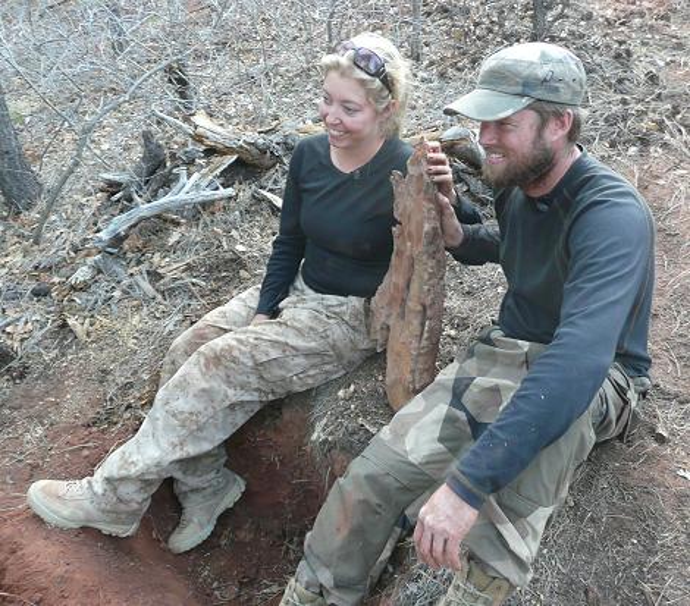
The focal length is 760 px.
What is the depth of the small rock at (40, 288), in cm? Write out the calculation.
Endpoints: (31, 289), (51, 289)
True span ~ 12.3 cm
Apparent span = 51 - 31 = 20 px
Depth = focal length * true span / apparent span = 760 * 12.3 / 20 = 467.4 cm
